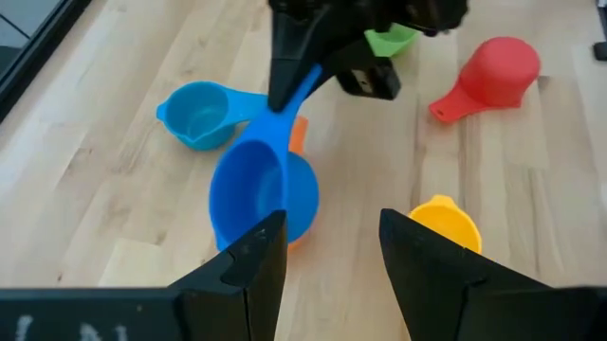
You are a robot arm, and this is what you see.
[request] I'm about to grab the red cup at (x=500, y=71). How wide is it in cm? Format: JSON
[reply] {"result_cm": 9.8}
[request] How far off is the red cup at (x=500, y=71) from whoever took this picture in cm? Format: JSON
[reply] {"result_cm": 32.8}
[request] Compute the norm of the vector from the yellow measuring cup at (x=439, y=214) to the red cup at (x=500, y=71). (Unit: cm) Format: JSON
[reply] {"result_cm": 17.9}
